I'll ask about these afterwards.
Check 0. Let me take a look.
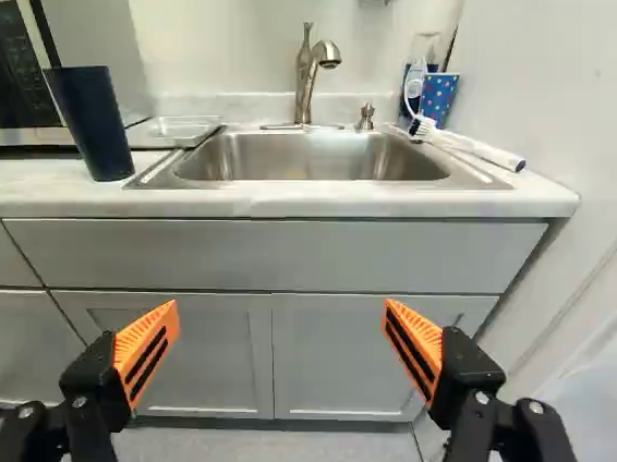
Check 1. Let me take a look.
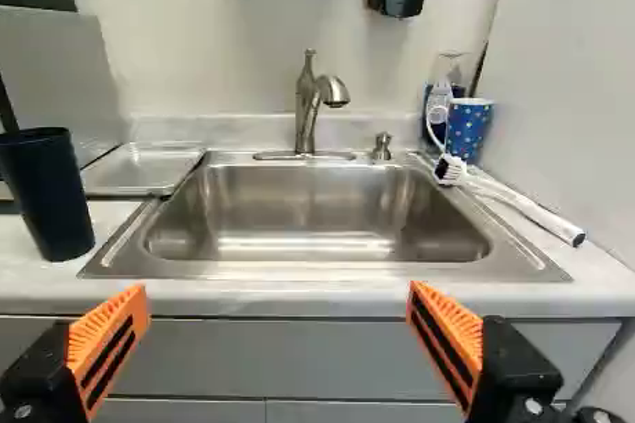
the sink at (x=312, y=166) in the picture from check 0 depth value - 816 millimeters.
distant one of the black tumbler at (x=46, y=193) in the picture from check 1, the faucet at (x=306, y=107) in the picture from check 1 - The faucet.
